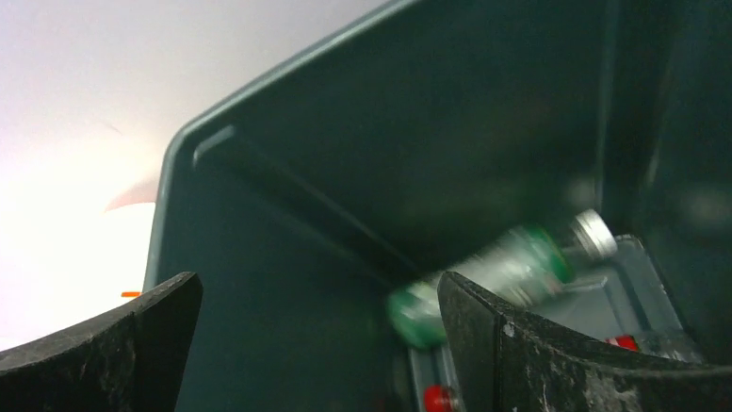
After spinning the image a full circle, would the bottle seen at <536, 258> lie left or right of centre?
Right
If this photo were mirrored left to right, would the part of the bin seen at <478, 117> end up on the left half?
Yes
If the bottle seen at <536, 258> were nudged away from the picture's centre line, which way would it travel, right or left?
Right
